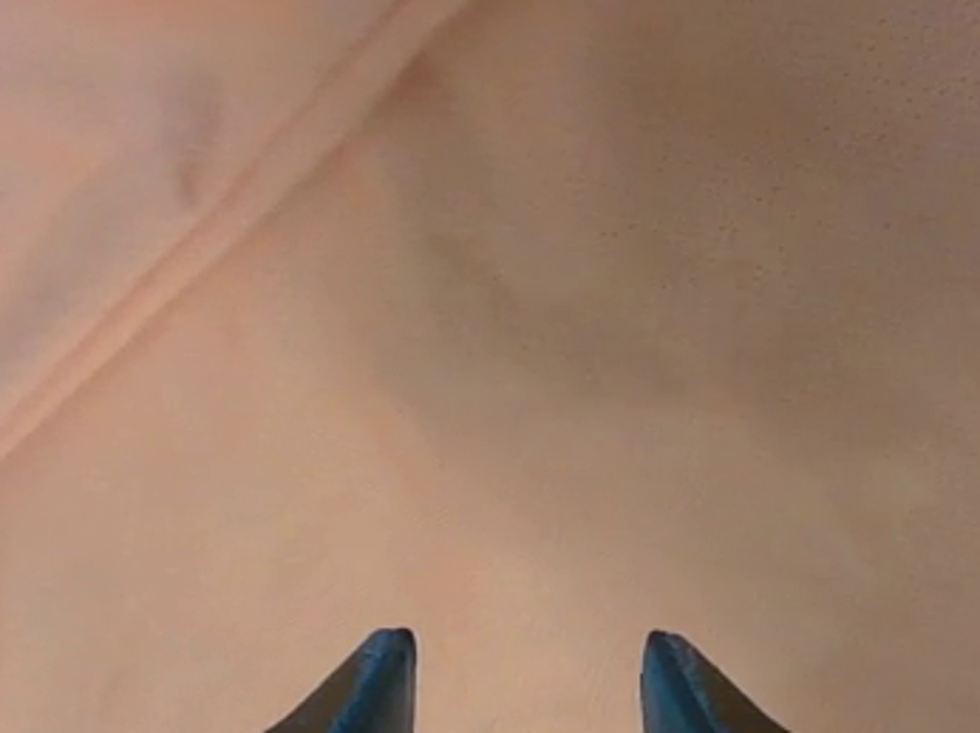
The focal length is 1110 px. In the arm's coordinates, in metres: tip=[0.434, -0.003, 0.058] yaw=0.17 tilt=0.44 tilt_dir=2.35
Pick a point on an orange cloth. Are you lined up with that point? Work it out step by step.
Orange cloth: at (196, 256)
Spot straight below the gripper: (599, 500)
Offset right in the picture ≈ -0.067 m
Offset up in the picture ≈ 0.039 m
Picture right, in the arm's axes = (cos(yaw), sin(yaw)) = (cos(0.17), sin(0.17)) = (0.986, 0.169)
Picture up, in the arm's axes = (-sin(yaw), cos(yaw)) = (-0.169, 0.986)
Move = offset right × picture right + offset up × picture up = -0.067 × (0.986, 0.169) + 0.039 × (-0.169, 0.986) = (-0.073, 0.027) m
Goal = tip + move = (0.434, -0.003) + (-0.073, 0.027) = (0.361, 0.024) m
Length of the move = √((-0.073)² + 0.027²) = 0.078 m
Lined up (within 0.02 m)? 0.078 ≥ 0.02, so no
